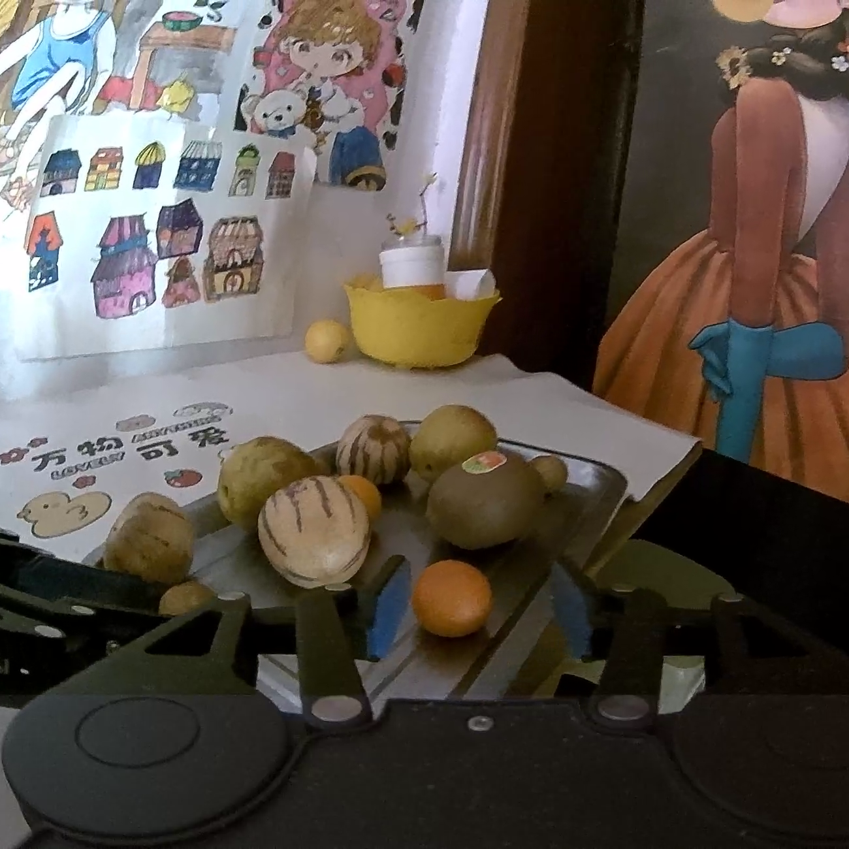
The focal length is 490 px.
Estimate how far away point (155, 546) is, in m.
0.174
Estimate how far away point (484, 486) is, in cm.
24.2
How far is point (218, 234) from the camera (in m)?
0.469
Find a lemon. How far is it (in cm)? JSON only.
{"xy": [328, 337], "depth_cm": 57.2}
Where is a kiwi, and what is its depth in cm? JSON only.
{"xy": [484, 502], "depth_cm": 24.1}
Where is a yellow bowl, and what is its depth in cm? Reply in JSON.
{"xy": [404, 328], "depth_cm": 55.5}
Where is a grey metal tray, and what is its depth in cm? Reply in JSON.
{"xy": [422, 664], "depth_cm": 18.0}
